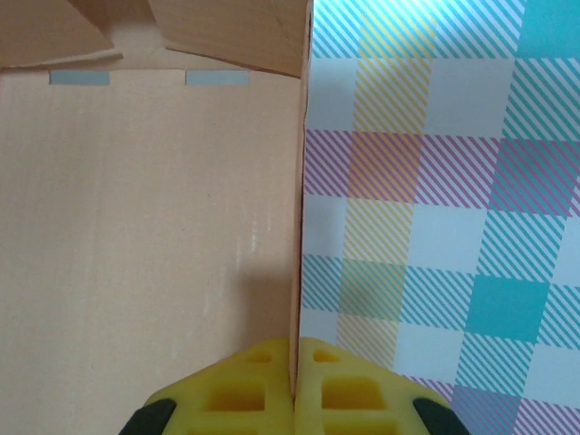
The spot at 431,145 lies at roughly 46.0 cm from the camera.
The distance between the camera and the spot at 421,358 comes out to 53.9 cm.
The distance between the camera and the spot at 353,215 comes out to 50.6 cm.
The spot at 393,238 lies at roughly 50.1 cm from the camera.
